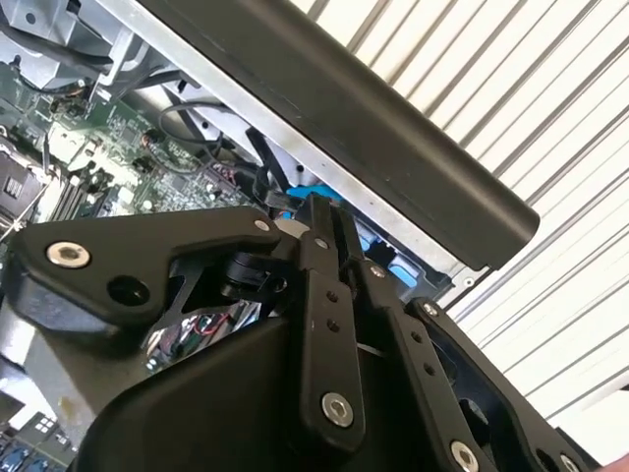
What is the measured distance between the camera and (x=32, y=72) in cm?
25.4

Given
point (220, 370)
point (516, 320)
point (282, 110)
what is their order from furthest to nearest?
point (516, 320) > point (282, 110) > point (220, 370)

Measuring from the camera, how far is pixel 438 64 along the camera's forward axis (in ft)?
0.97

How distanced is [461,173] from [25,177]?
405 millimetres

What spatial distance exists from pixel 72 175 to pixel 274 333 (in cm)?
35.5

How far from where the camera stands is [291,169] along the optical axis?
0.25m

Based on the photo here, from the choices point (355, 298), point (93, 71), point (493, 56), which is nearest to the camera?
point (355, 298)

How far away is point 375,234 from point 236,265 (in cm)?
11.0

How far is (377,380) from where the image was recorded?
0.277 ft

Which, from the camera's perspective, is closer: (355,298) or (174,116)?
(355,298)

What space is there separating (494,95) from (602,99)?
78 millimetres

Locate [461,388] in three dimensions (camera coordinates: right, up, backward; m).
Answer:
(0.039, -0.040, -0.101)

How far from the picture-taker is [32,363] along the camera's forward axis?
0.223 feet

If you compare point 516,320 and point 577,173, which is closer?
point 577,173

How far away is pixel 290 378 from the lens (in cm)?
7.2

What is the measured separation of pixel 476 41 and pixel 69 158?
0.37 m

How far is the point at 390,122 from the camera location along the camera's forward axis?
0.17 metres

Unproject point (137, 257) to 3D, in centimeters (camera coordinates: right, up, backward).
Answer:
(-3.5, -0.5, -7.7)

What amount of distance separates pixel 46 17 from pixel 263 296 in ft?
0.80

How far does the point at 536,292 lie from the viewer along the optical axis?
35.8 centimetres

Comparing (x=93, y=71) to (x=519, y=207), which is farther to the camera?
(x=93, y=71)

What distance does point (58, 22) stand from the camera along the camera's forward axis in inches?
9.34

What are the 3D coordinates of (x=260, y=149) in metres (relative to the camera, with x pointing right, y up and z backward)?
(-0.032, 0.052, -0.240)
